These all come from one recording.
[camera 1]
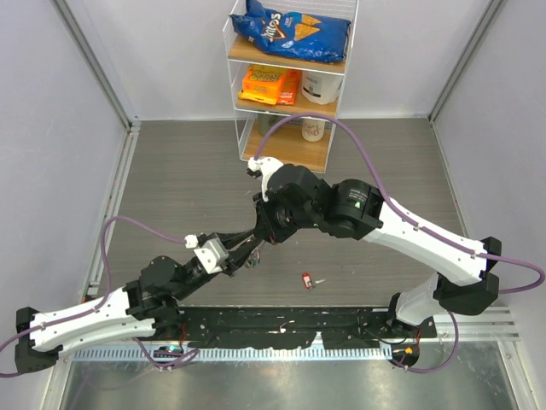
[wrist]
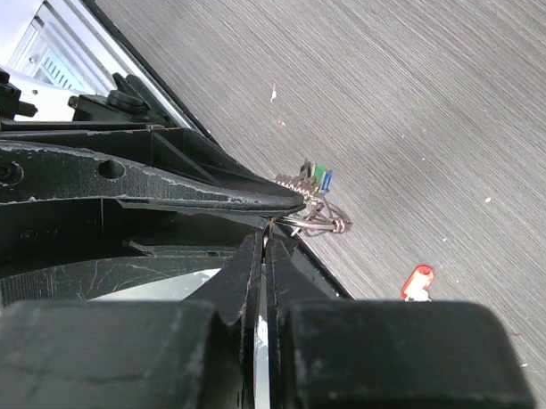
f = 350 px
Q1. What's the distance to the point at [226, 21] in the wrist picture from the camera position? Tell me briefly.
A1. Close to 0.461 meters.

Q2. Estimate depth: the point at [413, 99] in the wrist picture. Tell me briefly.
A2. About 0.397 meters.

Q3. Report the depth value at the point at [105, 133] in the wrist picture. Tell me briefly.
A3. Estimated at 0.148 meters.

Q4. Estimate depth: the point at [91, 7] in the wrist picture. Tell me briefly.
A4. The point at [91, 7] in the wrist picture sits about 0.531 meters away.

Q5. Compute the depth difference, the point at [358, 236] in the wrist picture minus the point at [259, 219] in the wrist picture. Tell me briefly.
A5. Depth difference is 0.265 meters.

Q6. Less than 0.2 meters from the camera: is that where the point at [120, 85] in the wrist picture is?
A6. no

